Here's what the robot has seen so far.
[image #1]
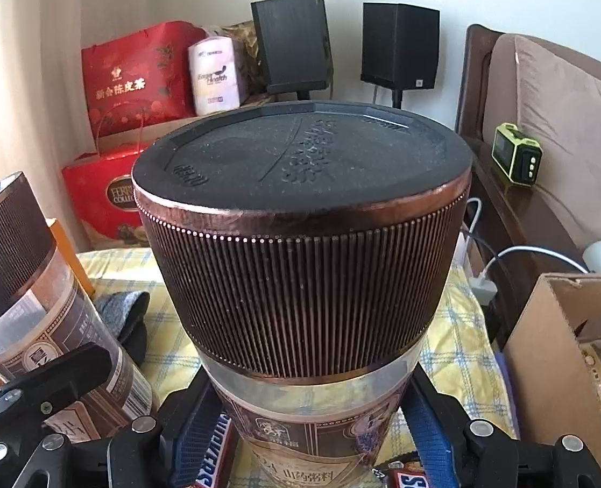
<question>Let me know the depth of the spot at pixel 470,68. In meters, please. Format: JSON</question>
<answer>{"answer_m": 0.763}</answer>
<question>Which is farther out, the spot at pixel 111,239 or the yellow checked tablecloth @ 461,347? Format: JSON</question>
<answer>{"answer": "spot at pixel 111,239"}</answer>
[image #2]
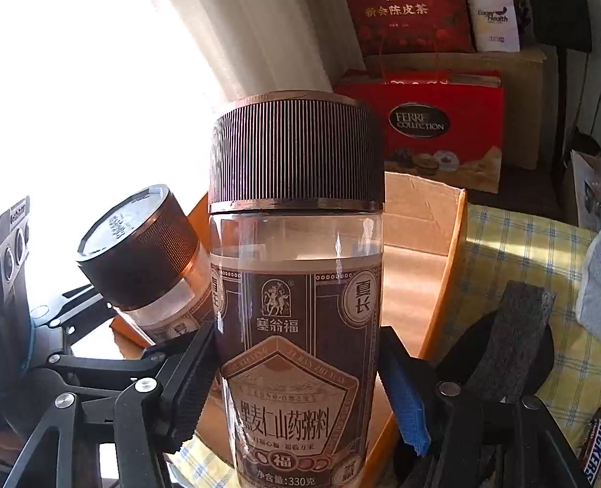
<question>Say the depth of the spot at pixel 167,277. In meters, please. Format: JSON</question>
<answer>{"answer_m": 0.128}</answer>
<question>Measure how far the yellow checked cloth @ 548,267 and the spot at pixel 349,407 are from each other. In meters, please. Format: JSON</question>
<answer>{"answer_m": 0.279}</answer>
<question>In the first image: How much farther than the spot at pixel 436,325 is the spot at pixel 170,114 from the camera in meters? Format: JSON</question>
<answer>{"answer_m": 0.344}</answer>
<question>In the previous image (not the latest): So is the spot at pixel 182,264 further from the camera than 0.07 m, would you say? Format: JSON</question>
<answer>{"answer": false}</answer>
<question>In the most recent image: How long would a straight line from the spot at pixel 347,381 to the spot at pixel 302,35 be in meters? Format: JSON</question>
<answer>{"answer_m": 0.431}</answer>
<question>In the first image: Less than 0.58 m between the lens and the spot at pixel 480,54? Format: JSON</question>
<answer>{"answer": false}</answer>
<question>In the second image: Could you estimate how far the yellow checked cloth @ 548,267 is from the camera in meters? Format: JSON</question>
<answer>{"answer_m": 0.226}</answer>
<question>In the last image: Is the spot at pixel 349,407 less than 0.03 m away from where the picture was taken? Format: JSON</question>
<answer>{"answer": false}</answer>
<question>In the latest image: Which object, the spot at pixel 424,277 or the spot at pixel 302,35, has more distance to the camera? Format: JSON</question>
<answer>{"answer": "spot at pixel 302,35"}</answer>
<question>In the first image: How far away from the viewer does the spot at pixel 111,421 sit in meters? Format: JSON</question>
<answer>{"answer_m": 0.128}</answer>
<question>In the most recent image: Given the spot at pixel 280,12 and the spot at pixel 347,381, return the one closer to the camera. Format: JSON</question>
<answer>{"answer": "spot at pixel 347,381"}</answer>
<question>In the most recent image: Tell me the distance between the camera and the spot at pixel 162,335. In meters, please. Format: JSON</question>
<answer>{"answer_m": 0.138}</answer>
